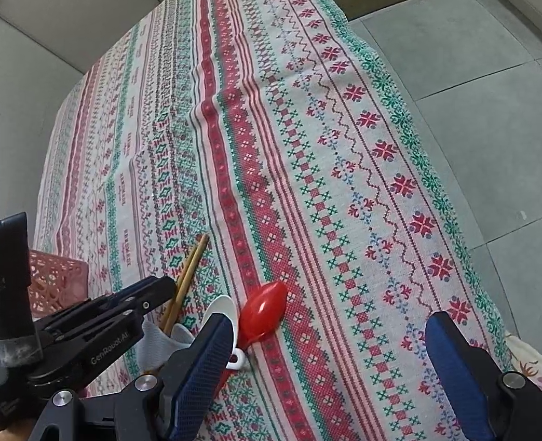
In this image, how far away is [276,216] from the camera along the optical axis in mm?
235

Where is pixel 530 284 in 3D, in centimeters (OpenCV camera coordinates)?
(39.5, 9.8, 36.6)

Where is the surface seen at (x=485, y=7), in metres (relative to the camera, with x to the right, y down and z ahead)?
(0.480, -0.531, 0.511)

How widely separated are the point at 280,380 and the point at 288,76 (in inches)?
9.70

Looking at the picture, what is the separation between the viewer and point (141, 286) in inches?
9.85

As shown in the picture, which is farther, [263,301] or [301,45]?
[301,45]

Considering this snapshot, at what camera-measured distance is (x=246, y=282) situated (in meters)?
0.234

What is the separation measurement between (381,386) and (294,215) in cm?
13.0

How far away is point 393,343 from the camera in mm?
173

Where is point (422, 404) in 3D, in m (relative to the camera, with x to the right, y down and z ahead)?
(0.087, 0.112, 0.153)

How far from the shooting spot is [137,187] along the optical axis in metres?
0.331

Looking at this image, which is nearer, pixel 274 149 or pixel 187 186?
pixel 274 149

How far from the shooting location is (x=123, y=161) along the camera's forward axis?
371mm

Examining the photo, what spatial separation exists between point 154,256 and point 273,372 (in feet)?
0.515

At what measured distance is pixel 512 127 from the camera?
0.435m

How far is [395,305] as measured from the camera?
178 millimetres

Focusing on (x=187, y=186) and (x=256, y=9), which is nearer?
(x=187, y=186)

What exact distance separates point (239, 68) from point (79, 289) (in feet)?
1.011

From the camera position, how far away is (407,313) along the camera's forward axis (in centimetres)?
17.3

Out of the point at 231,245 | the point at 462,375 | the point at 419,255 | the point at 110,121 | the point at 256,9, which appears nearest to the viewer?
the point at 462,375

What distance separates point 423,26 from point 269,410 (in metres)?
0.776

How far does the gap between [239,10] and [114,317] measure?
37.1 cm

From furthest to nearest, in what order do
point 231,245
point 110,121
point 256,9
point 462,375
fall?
point 110,121
point 256,9
point 231,245
point 462,375
